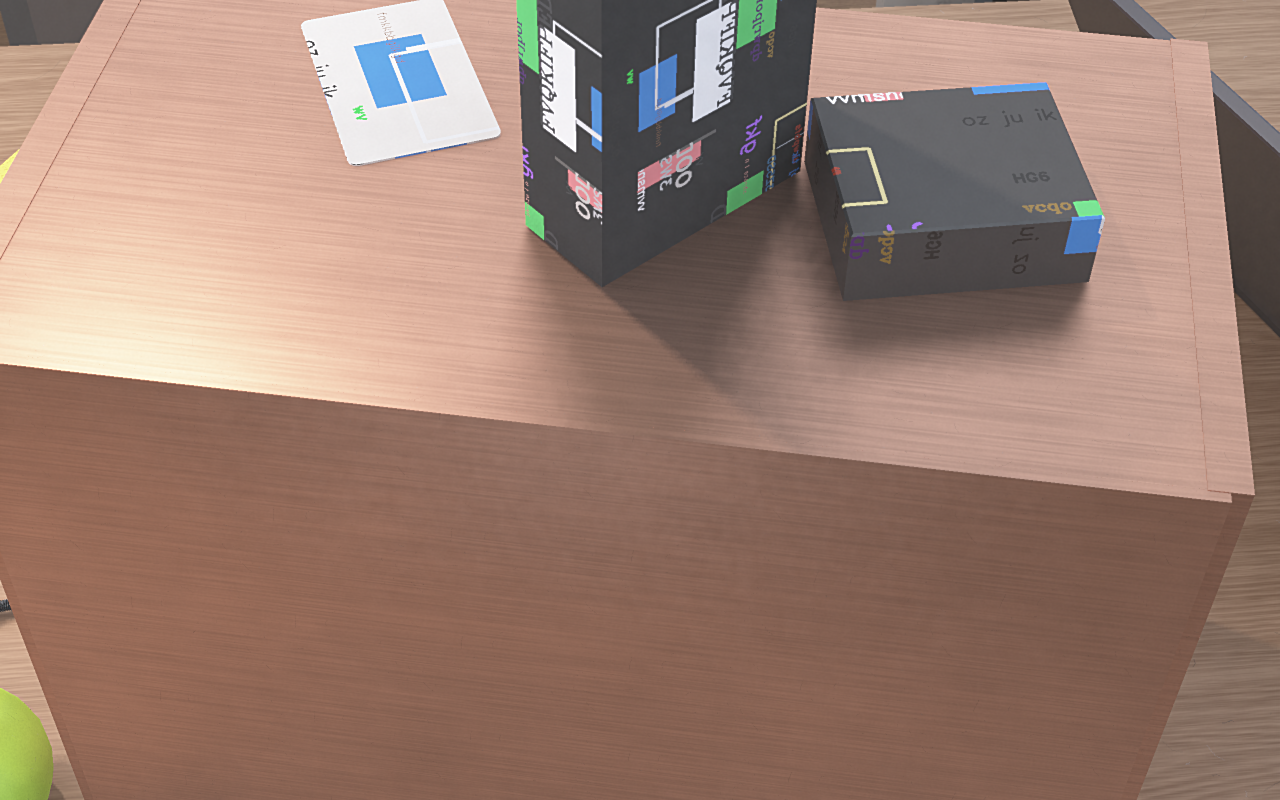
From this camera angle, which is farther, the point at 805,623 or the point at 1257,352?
the point at 1257,352

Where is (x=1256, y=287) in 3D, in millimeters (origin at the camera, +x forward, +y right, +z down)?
(1018, 330, -60)

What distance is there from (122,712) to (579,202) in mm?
285

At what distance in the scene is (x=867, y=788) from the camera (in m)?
0.689

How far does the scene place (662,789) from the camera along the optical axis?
2.327ft

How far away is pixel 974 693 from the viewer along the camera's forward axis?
0.638 metres

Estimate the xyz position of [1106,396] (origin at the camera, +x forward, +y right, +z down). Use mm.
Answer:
(580, 142, -1)

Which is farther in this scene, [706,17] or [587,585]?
[587,585]

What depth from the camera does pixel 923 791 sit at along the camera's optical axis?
2.249ft

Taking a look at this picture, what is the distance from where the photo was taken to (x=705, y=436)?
56.7 centimetres

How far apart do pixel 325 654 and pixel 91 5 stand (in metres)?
2.156

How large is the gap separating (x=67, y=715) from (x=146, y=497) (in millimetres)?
152

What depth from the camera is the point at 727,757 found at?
2.255ft

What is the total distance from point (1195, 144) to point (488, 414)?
0.272 meters

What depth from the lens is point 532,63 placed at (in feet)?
1.882

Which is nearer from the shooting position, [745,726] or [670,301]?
[670,301]

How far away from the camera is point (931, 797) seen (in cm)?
68.8
